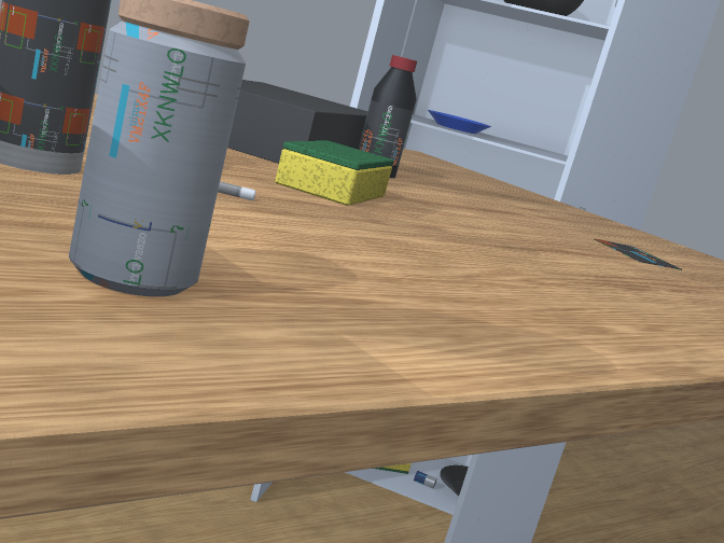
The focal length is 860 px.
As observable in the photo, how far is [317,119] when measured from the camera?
0.880 meters

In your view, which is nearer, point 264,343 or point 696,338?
point 264,343

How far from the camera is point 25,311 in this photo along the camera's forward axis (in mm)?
326

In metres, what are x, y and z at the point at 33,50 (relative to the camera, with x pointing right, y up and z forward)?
(-0.211, 0.142, 0.541)

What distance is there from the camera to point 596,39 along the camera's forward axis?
2.000 m

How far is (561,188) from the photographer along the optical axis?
1.574 meters

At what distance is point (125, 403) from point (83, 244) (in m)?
0.121

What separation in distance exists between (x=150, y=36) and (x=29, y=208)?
17.0 centimetres

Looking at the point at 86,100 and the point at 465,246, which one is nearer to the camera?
the point at 86,100

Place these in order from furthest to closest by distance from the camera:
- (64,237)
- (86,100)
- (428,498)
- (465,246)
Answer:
(428,498) > (465,246) > (86,100) > (64,237)

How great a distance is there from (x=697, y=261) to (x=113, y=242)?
0.790 meters

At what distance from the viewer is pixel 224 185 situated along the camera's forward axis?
0.653 metres

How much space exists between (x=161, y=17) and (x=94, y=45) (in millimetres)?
244

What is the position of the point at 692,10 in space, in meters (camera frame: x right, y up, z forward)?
(0.608, 0.482, 1.618)

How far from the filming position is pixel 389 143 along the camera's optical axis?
993 mm

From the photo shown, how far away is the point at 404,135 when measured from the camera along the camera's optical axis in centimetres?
100.2

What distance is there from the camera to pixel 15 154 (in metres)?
0.558
